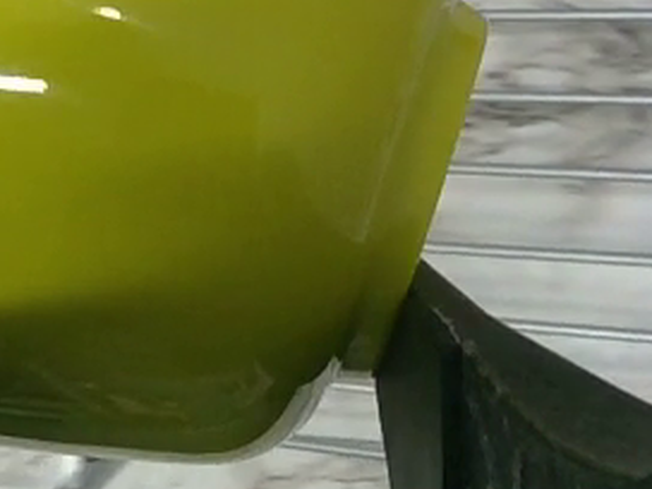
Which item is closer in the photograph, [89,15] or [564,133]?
[89,15]

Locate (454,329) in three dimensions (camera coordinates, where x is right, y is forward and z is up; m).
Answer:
(0.014, 0.108, -0.009)

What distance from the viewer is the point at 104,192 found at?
9.6 centimetres

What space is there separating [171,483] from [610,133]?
215 mm

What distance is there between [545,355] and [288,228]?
0.029 metres

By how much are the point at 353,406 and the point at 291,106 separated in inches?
10.86

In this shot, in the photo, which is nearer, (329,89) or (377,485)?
(329,89)

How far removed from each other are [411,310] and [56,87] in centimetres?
5.5

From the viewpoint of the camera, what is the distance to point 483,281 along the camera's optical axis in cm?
34.5

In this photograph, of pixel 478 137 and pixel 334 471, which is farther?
pixel 334 471

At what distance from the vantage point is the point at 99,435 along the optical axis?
0.112 m

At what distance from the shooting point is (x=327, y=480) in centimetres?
37.3

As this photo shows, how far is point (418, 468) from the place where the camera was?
0.125 meters

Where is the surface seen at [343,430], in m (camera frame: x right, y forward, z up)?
(0.006, 0.367, -0.069)

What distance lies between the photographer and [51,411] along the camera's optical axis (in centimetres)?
10.9

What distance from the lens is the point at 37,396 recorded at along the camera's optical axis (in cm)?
10.7

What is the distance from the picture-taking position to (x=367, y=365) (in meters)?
0.126
